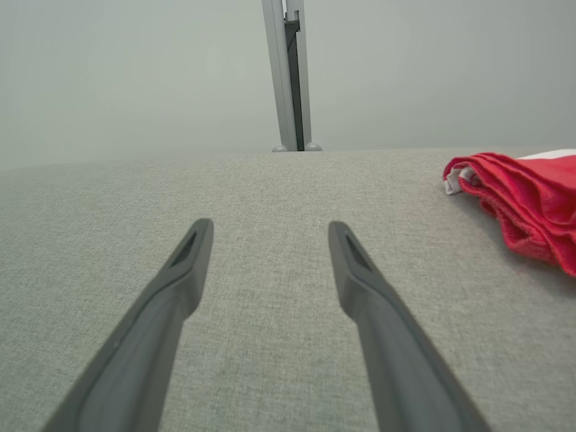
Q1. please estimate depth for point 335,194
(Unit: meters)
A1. 0.272

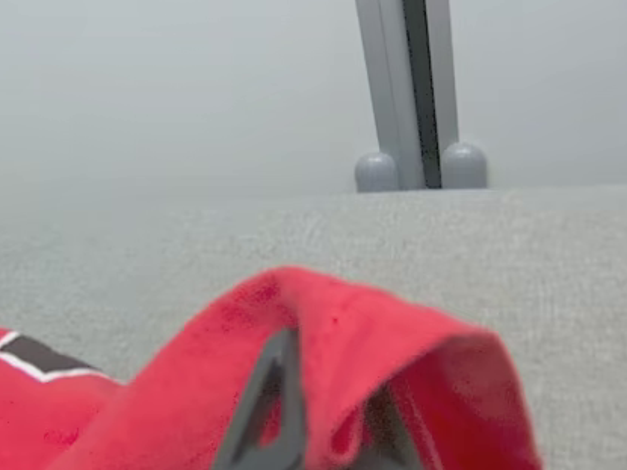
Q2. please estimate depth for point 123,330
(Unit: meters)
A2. 0.295

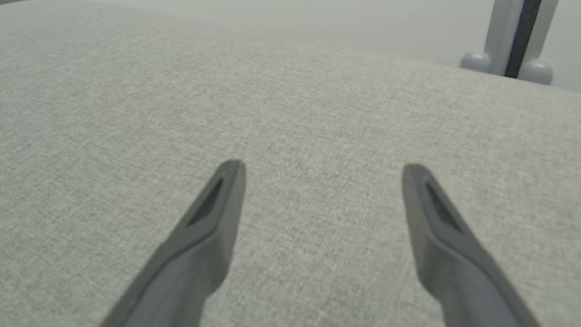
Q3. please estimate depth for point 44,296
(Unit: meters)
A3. 0.152

